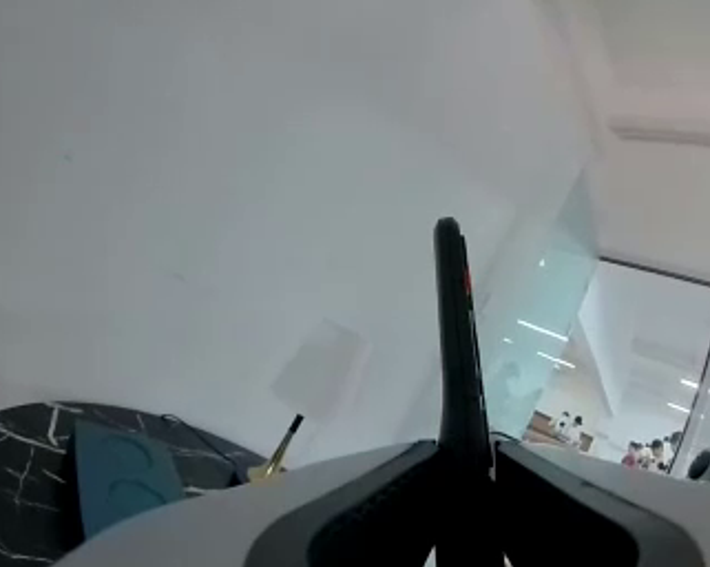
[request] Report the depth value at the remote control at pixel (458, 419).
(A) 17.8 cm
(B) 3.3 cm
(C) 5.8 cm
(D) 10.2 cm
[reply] (D)
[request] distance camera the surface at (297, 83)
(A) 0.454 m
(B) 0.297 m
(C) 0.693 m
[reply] (C)
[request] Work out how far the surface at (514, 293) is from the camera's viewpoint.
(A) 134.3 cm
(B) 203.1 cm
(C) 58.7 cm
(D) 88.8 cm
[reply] (A)
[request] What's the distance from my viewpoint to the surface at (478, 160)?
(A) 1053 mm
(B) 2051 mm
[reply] (A)
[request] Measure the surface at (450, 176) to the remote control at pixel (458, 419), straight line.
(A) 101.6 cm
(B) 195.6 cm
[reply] (A)
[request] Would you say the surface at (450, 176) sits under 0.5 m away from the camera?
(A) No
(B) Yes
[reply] (A)
